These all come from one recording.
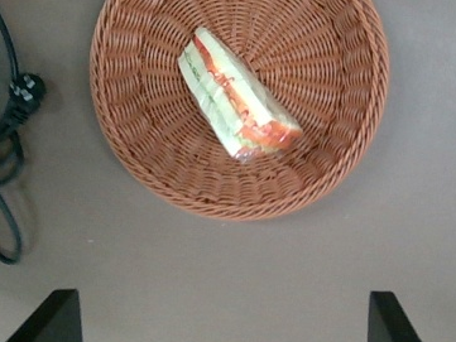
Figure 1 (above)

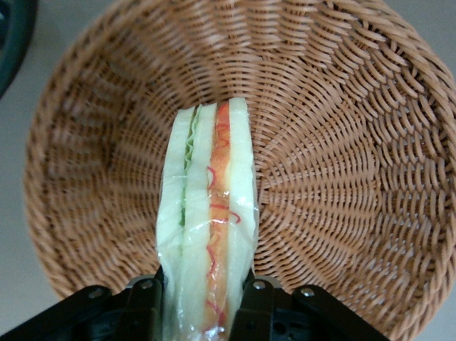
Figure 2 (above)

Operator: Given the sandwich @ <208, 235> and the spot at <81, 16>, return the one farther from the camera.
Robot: the spot at <81, 16>
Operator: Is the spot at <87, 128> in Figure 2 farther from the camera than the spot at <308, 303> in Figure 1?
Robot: no
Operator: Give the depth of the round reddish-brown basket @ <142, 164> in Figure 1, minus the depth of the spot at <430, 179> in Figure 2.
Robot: 33.1 cm
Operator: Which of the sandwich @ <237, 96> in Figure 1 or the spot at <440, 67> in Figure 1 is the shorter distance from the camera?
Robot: the sandwich @ <237, 96> in Figure 1
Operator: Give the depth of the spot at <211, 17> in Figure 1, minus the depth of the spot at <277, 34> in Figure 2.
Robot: 31.0 cm
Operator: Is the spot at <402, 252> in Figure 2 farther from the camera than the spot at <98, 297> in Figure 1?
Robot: no
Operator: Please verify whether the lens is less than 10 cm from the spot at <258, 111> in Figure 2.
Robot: no
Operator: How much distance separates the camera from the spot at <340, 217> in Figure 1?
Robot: 55.4 cm
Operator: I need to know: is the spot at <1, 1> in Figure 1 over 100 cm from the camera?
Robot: no
